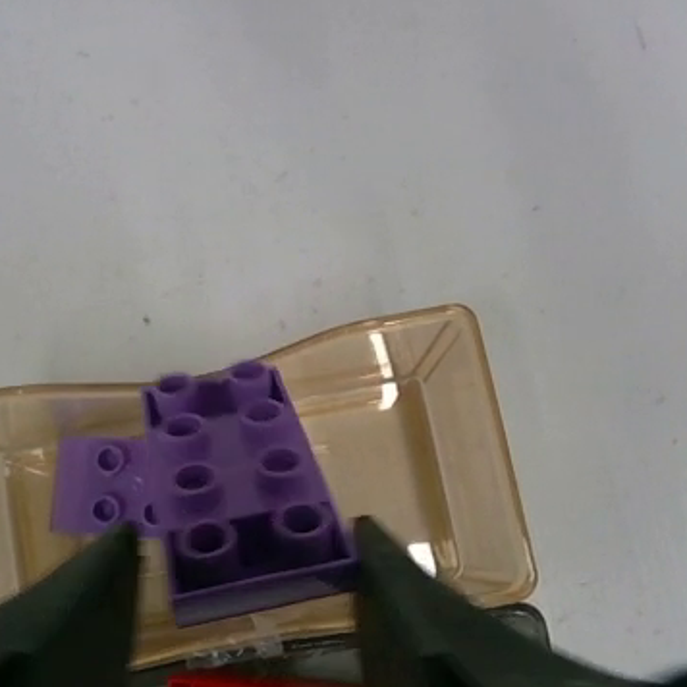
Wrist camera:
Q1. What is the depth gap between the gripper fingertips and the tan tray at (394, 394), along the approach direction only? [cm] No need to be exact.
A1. ~10 centimetres.

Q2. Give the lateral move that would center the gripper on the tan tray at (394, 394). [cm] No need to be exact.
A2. 5 centimetres to the right.

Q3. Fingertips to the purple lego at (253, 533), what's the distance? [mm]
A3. ~16 millimetres.

